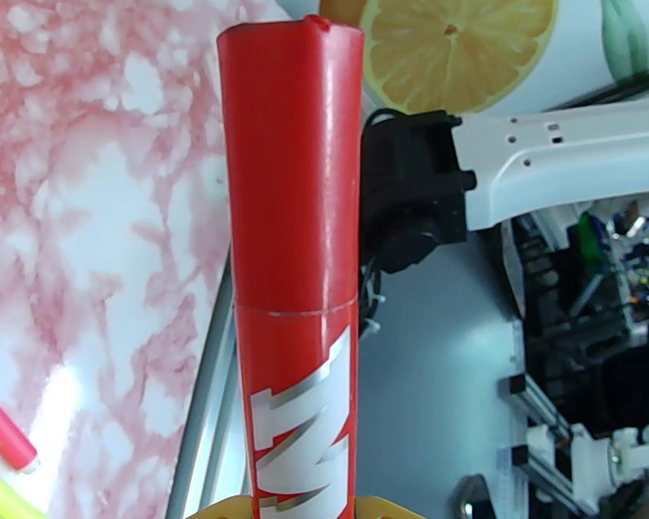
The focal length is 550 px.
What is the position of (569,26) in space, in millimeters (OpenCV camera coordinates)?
(293, -273, 556)

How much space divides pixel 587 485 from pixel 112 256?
0.897 meters

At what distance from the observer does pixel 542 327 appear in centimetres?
329.7

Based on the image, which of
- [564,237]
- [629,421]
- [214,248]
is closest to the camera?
[214,248]

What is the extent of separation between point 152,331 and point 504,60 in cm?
52.7

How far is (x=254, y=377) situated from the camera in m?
0.062

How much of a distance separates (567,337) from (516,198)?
3.228m

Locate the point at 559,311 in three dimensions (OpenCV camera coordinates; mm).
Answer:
(1517, 338, 3302)

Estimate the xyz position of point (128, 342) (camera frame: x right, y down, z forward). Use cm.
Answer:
(-10.5, 4.5, 28.1)

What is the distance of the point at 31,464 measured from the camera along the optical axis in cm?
21.1

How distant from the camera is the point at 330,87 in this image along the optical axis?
53mm

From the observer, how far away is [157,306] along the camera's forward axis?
305 millimetres

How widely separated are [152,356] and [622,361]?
263.2 cm

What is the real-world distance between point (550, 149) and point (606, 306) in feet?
11.131

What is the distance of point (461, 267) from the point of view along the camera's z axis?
0.723 m

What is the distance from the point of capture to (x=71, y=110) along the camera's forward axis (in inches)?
11.41

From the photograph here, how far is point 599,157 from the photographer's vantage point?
30.3 cm

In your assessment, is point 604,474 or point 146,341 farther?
point 604,474

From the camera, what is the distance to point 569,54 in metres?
0.586

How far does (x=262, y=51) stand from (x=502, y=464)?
2.310ft

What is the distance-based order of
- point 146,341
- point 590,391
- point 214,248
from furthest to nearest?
point 590,391, point 214,248, point 146,341

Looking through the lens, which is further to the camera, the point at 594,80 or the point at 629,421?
the point at 629,421
